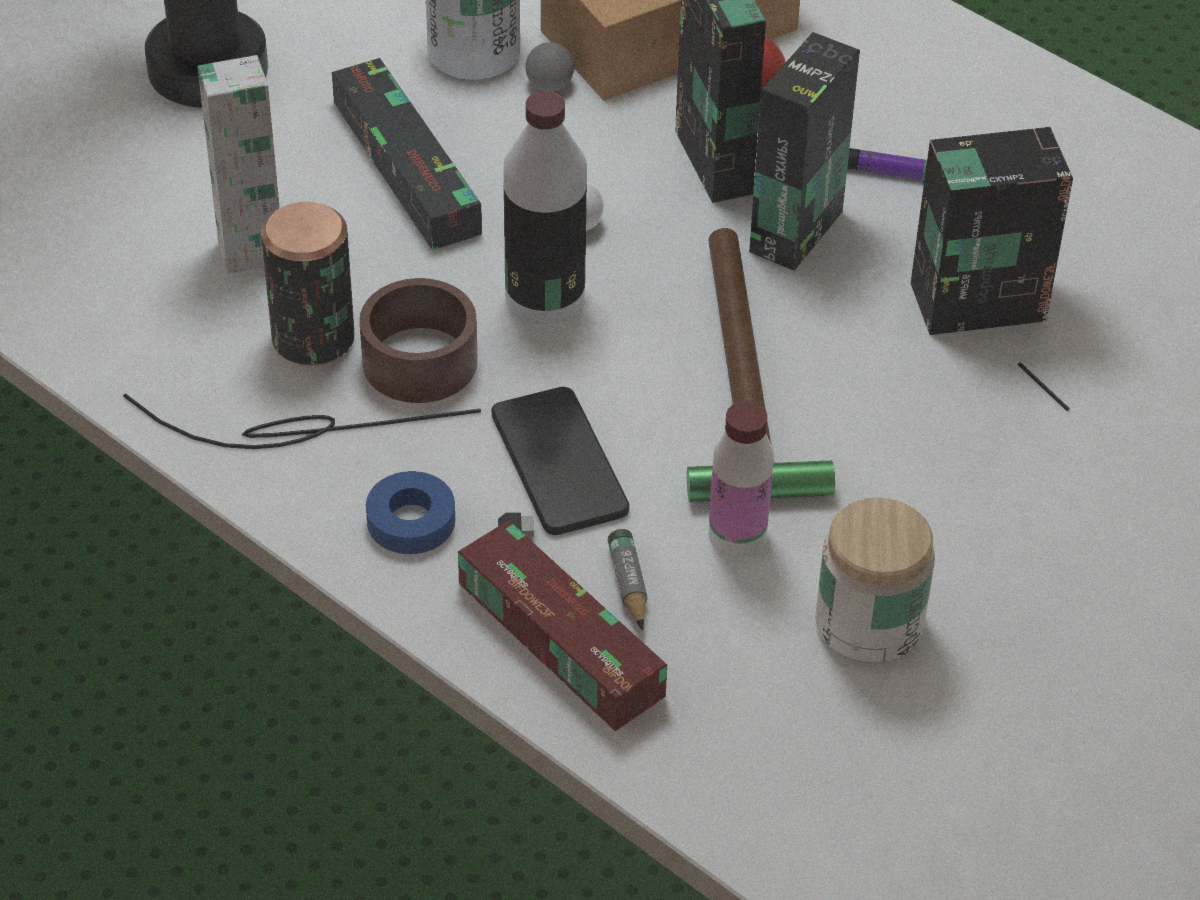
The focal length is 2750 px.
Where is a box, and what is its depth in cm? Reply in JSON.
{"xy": [562, 625], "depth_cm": 195.3}
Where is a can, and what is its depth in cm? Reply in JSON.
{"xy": [308, 283], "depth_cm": 210.8}
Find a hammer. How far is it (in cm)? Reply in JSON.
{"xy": [749, 376], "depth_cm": 214.3}
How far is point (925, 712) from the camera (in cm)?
195.4
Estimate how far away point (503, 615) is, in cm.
199.1
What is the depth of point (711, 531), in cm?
205.0
